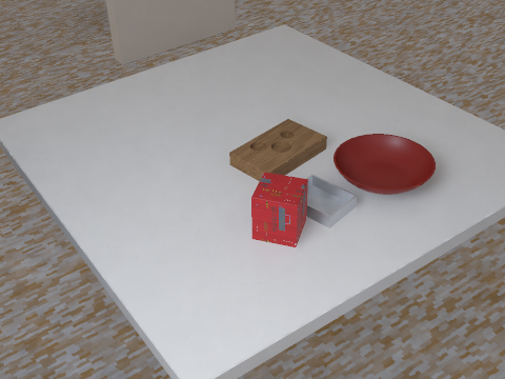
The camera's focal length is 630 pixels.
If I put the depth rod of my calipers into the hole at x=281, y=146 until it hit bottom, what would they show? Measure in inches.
0.4 inches

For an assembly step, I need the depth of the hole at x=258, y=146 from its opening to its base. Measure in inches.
0.4 inches

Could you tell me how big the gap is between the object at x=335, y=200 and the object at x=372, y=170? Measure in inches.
0.6 inches

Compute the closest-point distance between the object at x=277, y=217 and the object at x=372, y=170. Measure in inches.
3.6 inches

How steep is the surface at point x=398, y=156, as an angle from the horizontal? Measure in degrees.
35 deg

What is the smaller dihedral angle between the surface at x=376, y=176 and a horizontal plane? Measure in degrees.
0 deg

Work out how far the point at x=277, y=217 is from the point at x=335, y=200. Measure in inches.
5.8 inches

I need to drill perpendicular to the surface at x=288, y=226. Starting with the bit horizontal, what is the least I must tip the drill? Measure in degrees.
0 deg

